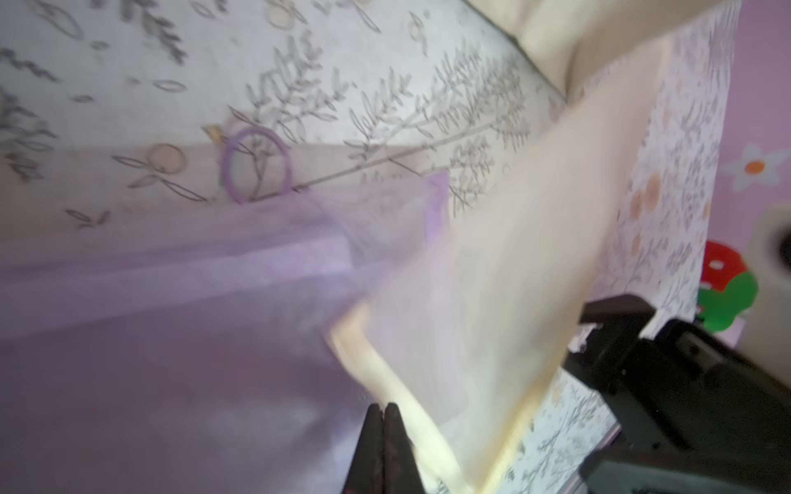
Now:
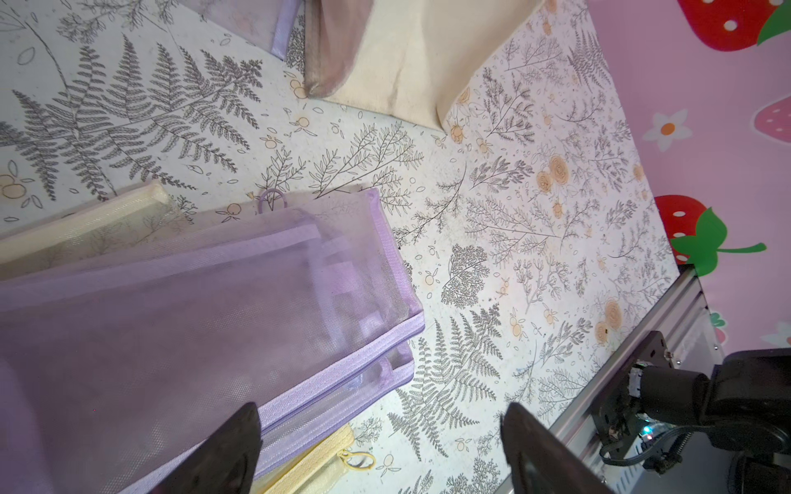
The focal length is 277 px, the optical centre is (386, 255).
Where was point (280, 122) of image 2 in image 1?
out of view
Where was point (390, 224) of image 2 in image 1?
[460, 239]
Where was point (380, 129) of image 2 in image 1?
[486, 59]
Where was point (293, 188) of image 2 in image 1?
[313, 139]
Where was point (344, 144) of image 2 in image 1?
[424, 70]
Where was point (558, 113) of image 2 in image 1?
[677, 112]
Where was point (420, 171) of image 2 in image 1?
[519, 155]
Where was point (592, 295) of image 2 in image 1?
hidden
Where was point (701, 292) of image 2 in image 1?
hidden
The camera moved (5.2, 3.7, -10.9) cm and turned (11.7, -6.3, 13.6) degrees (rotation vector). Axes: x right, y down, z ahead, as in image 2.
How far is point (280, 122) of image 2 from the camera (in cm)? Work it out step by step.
Same point in image 1: out of view, so can't triangulate
Depth ≈ 22.0 cm
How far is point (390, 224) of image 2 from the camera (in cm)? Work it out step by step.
Same point in image 1: (460, 239)
Lens distortion: small
Corrected for the turn = (460, 239) rotated by (-11.7, 6.3, -13.6) degrees = (494, 274)
Disparity in x = 494 − 390 = 104 px
Pixels from centre = 494 − 386 = 108 px
Depth = (focal length × move right − pixels from centre × move ahead) ÷ disparity = (277 × 5.2 − 108 × (-10.9)) ÷ 104 = (1440.4 − (-1177.2)) ÷ 104 = 2617.6 ÷ 104 = 25.2 cm
